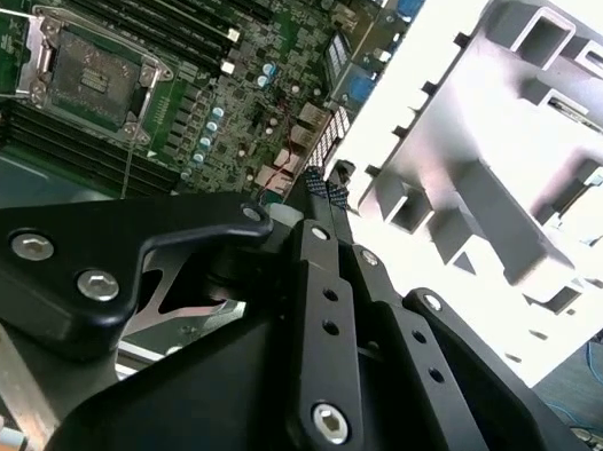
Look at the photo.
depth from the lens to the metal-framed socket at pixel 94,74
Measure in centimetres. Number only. 32.6
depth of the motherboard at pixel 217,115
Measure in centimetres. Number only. 33.5
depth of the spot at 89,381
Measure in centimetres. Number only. 6.8
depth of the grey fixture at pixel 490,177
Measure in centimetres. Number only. 35.9
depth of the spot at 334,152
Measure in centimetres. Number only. 20.4
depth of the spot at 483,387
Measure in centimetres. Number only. 9.8
